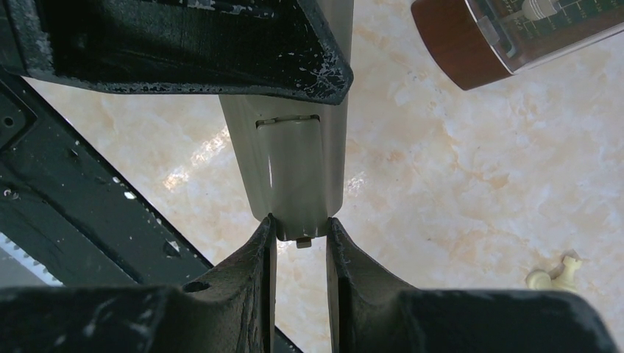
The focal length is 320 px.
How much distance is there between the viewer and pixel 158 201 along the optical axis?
0.300 m

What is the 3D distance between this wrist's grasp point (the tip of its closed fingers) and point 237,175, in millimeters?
166

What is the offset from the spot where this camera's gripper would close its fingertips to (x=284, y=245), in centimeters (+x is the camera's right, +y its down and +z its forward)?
(-2.4, 4.6, 17.1)

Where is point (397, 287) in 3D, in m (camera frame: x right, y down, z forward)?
(0.020, 0.025, 0.073)

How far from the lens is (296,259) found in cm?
32.5

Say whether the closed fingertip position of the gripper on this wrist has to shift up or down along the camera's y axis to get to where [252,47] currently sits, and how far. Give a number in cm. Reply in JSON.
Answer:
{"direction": "up", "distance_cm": 5.7}

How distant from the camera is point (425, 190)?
0.316 m

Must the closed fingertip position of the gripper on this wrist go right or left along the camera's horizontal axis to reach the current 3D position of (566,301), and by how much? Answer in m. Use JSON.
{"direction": "right", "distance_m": 0.031}

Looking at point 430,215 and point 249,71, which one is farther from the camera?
point 430,215

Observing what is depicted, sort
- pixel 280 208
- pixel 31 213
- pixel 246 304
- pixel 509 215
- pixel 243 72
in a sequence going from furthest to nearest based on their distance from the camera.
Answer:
pixel 509 215 > pixel 31 213 > pixel 280 208 > pixel 243 72 > pixel 246 304

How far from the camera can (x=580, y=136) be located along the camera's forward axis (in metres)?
0.314

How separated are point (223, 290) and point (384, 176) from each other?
0.849ft

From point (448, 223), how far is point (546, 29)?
0.193 meters

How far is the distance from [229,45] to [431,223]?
291 mm

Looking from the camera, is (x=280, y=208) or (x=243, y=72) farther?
(x=280, y=208)

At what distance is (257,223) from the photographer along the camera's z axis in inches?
12.30

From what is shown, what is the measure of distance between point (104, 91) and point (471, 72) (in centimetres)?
27.0

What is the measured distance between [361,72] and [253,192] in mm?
190

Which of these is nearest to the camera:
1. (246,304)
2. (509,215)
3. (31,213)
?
(246,304)

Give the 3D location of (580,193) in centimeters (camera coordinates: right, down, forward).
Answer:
(28.2, 1.6, 32.9)

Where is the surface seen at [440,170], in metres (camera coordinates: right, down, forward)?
(0.126, -0.008, 0.312)

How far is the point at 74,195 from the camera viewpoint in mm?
290

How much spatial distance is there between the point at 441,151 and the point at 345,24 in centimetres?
23.5

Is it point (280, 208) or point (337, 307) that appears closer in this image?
point (337, 307)

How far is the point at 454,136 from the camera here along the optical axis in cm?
30.5

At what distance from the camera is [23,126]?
269 millimetres

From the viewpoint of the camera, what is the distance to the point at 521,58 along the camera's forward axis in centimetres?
22.0
